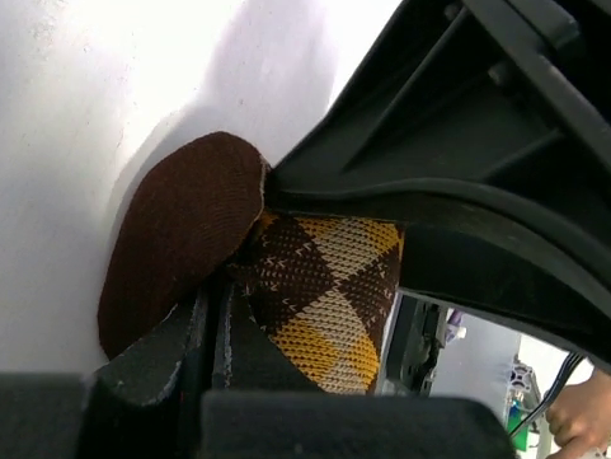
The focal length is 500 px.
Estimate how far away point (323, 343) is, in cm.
13.7
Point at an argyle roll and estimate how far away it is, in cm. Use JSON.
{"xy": [337, 293], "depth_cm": 14.1}
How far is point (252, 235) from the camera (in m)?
0.146
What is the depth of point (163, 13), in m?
0.136
